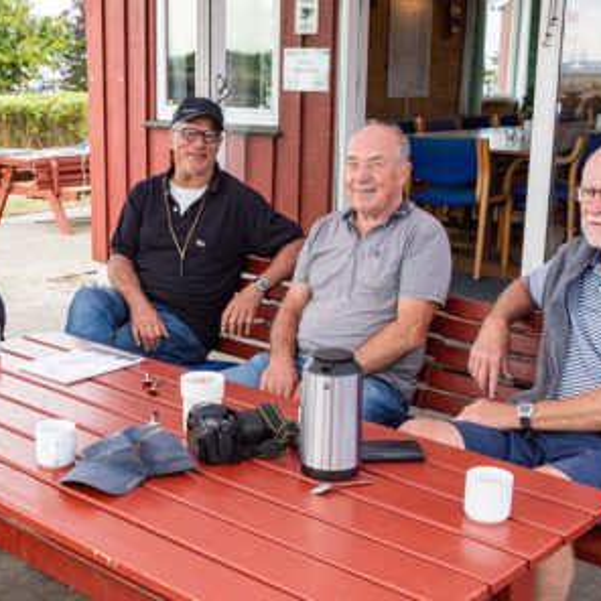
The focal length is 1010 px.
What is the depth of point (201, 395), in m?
2.214
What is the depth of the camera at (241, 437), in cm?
193.0
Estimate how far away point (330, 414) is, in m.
1.792
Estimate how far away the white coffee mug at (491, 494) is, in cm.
163.8
